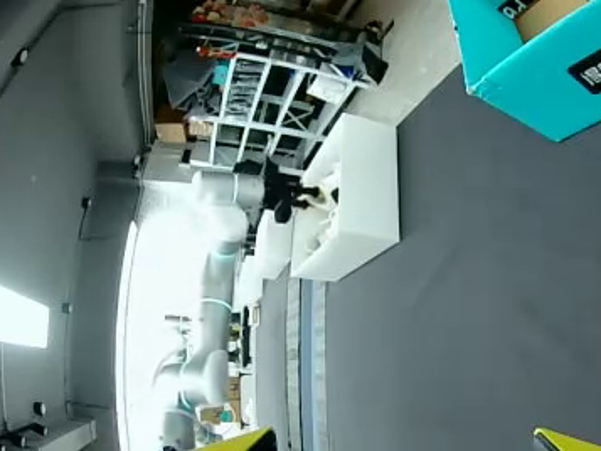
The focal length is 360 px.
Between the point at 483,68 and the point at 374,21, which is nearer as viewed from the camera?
the point at 483,68

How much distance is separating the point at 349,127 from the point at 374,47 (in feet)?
10.132

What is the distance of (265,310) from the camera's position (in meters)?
2.325

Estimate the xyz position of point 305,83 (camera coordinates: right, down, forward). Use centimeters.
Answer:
(-3.9, -178.9, 422.7)

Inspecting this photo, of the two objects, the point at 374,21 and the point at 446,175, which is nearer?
the point at 446,175

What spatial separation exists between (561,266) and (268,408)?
2070 mm

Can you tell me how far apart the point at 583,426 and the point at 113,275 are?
5269 mm

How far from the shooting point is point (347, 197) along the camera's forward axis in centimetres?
71.2

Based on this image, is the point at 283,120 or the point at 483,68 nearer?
the point at 483,68

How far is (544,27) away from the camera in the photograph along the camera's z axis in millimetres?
393

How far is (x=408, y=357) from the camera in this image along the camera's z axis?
23.95 inches

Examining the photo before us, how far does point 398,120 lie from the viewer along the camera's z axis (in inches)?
104.97

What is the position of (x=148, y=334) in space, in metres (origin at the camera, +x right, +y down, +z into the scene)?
(-2.205, 1.340, 4.500)

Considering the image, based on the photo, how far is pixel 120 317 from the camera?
174.21 inches

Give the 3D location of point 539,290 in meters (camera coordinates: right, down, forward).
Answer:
(0.286, 0.069, 0.350)

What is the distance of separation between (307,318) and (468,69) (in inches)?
48.34

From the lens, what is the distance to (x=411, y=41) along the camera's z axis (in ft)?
8.983

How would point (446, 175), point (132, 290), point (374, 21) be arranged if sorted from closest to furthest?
point (446, 175) → point (374, 21) → point (132, 290)

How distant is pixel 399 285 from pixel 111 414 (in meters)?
4.898

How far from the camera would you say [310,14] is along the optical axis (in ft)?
11.458

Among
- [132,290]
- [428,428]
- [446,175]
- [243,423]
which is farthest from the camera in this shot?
[132,290]

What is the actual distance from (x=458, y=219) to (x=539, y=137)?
0.648 ft

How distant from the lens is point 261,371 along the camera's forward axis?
2287 mm
